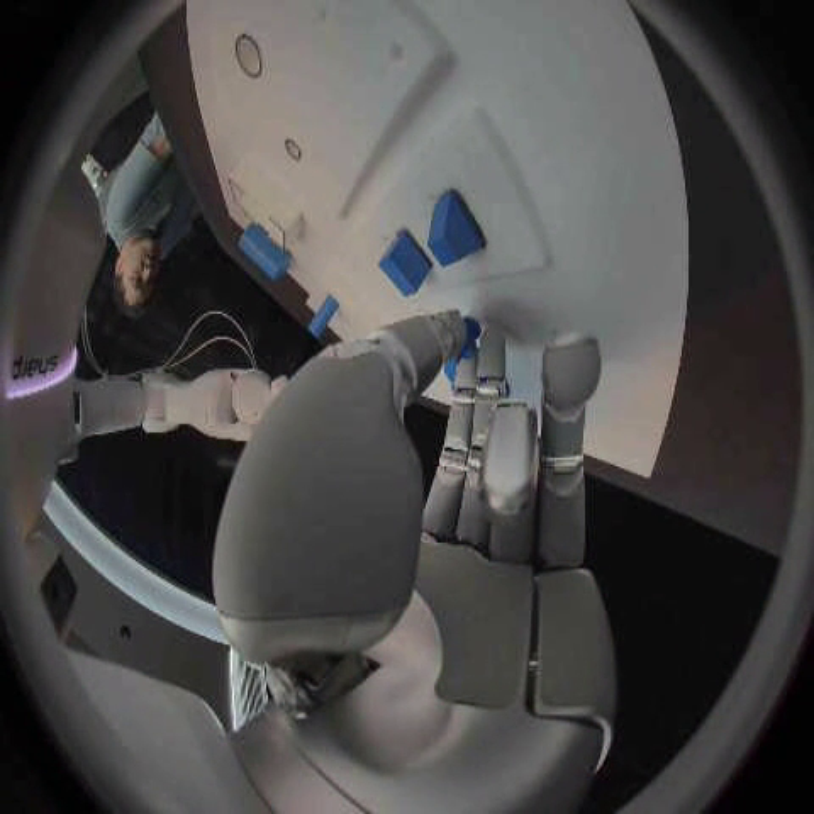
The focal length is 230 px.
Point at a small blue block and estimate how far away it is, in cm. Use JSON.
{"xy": [453, 229], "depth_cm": 7.2}
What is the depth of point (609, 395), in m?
0.102
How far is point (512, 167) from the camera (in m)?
0.055
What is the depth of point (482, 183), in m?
0.062
